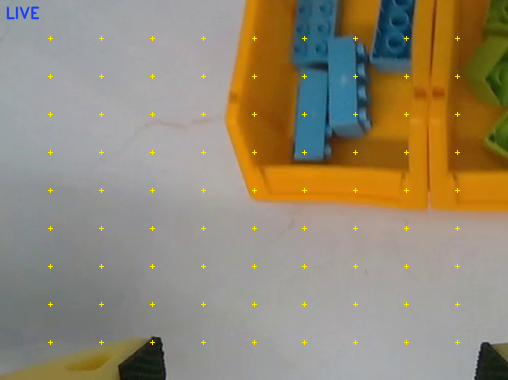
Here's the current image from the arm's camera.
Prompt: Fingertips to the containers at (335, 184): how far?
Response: approx 22.5cm

